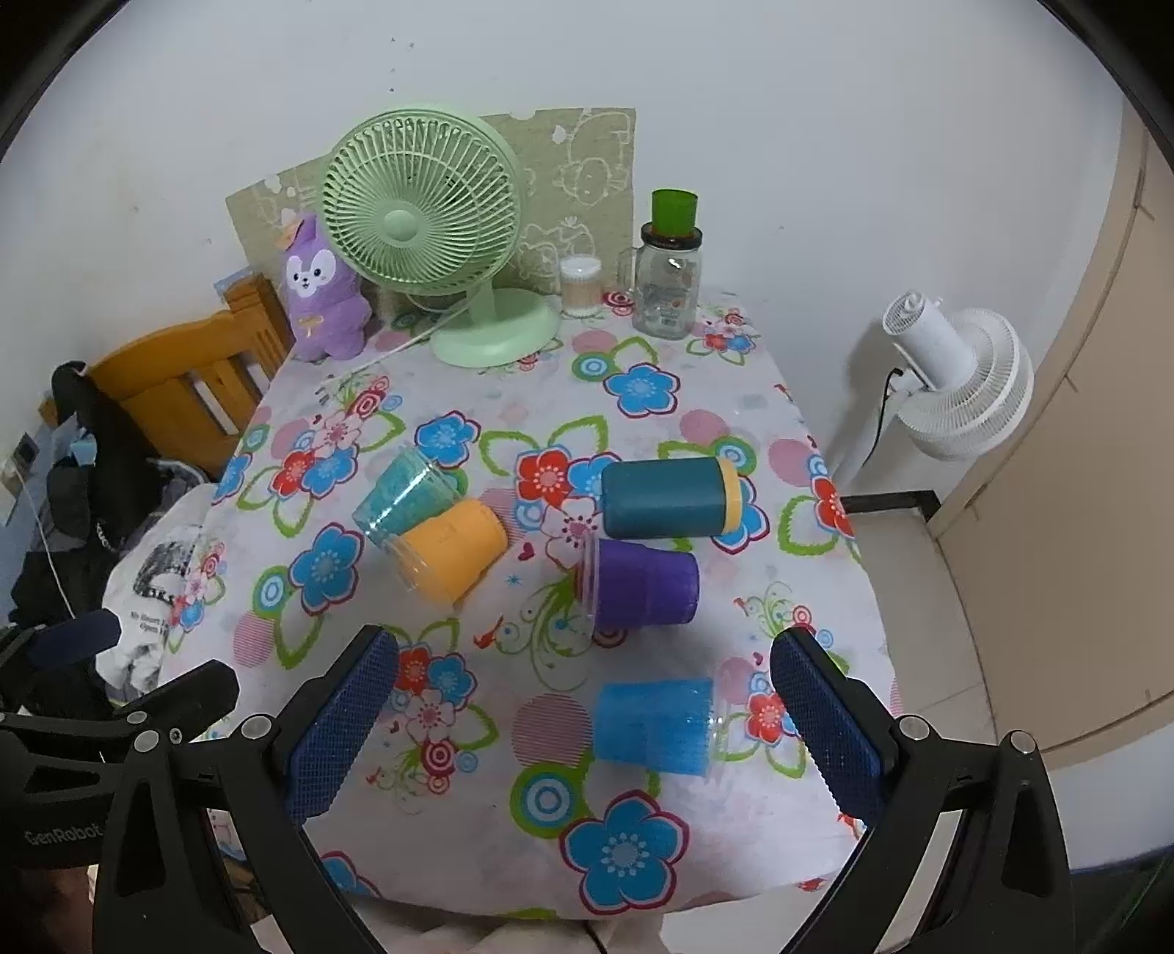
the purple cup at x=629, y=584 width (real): 5.6cm
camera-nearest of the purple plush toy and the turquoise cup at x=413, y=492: The turquoise cup
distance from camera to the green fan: 30.5cm
